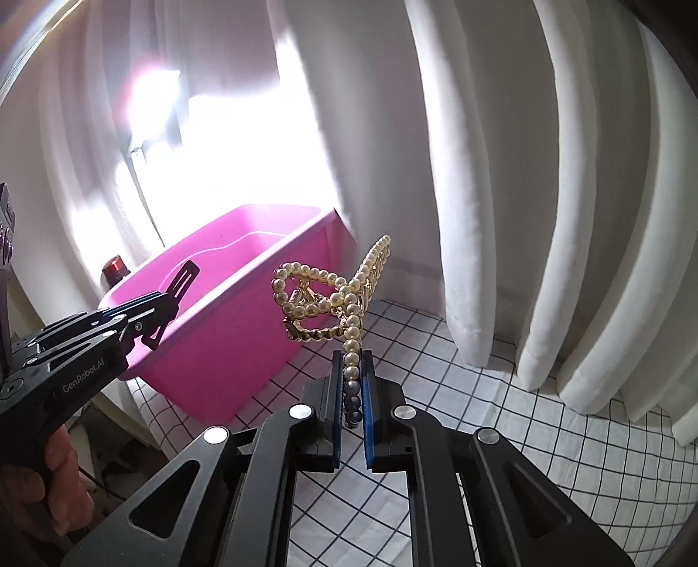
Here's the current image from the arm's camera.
Using depth, how far is pixel 438,251 from pixel 146,230?
Answer:
66.1 centimeters
Depth order question: does pixel 438,251 come after pixel 146,230 going away from the camera? True or false?
Answer:
False
pixel 157,211 or pixel 434,286 nearer to camera
Answer:
Pixel 434,286
